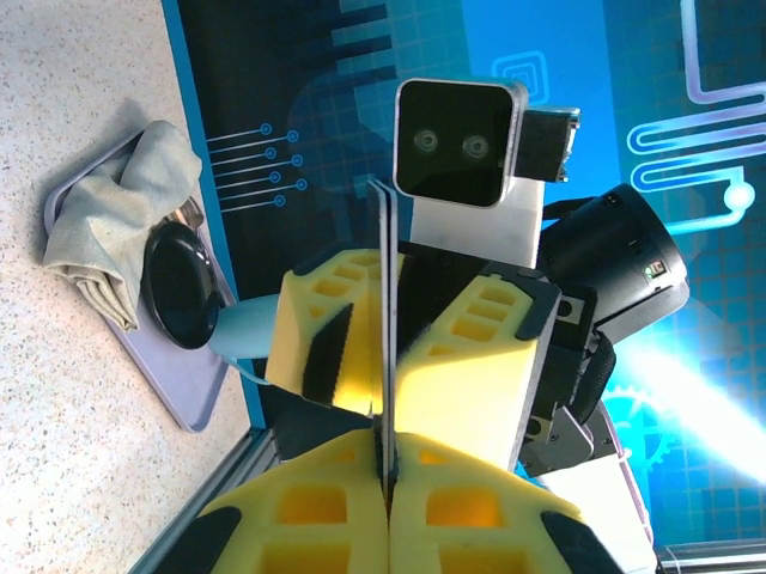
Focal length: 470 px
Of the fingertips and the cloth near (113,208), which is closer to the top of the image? The cloth near (113,208)
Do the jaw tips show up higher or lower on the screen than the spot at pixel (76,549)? Higher
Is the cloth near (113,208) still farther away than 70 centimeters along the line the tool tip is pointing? Nope
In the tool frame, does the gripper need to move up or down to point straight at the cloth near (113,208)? Down
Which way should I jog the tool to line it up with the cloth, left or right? left
